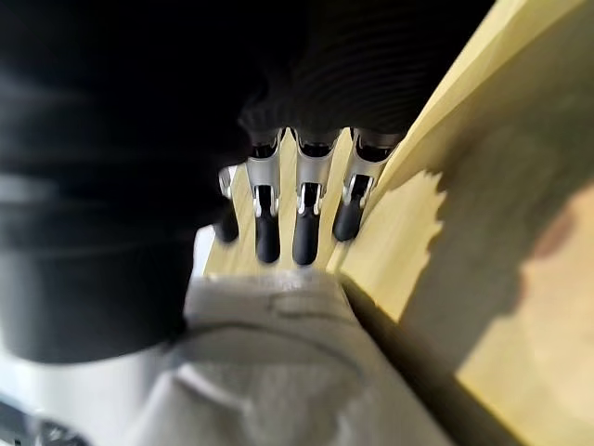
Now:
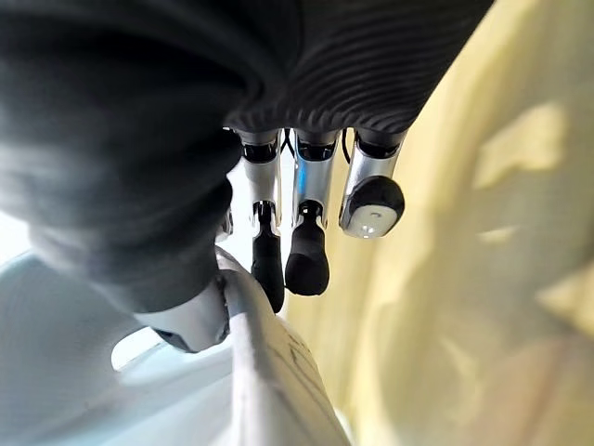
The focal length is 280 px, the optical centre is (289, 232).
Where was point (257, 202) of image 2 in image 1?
moved
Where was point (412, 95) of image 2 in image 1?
on the gripper
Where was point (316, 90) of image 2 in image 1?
on the gripper
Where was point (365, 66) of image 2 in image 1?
on the gripper
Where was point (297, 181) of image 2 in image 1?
moved
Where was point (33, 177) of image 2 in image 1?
moved
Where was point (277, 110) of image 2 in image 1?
on the gripper
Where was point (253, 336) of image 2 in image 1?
moved
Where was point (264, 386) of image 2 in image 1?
moved
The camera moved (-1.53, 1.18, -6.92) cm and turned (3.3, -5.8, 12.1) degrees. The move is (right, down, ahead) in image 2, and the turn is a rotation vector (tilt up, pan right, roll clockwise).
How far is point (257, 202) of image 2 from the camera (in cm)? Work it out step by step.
Match in image 1: it moved, so can't triangulate
Depth ≈ 14.0 cm
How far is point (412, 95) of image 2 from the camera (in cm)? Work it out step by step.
Match in image 1: it moves with the camera, so can't triangulate
Depth ≈ 7.0 cm
